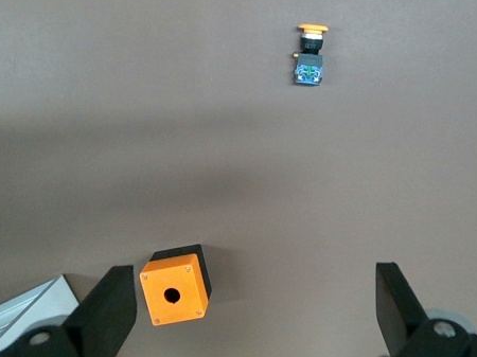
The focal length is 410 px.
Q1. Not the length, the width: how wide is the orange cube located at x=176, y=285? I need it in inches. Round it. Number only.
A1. 3

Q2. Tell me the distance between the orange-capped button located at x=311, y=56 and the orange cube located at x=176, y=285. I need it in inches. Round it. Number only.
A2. 14

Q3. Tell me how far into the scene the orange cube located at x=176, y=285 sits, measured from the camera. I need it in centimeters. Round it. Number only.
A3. 54

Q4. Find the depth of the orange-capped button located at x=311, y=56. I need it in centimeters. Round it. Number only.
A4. 53

